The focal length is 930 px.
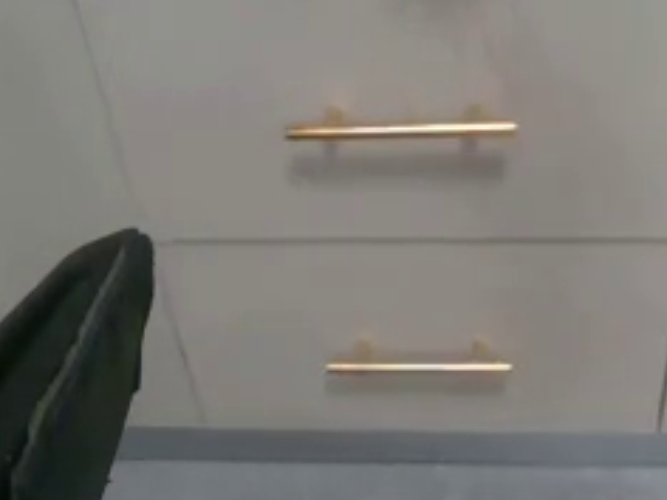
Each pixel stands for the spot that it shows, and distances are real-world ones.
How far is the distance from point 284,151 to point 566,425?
1.233 feet

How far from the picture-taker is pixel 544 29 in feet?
1.88

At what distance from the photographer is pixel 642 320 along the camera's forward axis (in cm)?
72.4

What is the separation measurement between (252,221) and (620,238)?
27.4 cm

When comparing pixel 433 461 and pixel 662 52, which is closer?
pixel 662 52

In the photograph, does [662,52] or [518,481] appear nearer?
[662,52]

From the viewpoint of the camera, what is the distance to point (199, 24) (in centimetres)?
60.5

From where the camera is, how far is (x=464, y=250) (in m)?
0.70

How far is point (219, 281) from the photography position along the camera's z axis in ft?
2.48

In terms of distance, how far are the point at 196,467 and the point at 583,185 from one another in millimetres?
448

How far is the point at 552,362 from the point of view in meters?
0.77

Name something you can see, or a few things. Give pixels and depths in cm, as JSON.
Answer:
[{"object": "drawers", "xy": [402, 80], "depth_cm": 61.1}]

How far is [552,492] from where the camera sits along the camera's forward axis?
804 mm

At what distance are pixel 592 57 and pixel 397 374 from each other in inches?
13.42

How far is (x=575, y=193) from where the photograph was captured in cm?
65.3

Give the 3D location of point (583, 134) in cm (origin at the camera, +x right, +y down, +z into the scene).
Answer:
(17.1, -7.9, 62.0)

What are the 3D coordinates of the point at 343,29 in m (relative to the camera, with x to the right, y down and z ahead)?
(0.008, -0.139, 0.593)
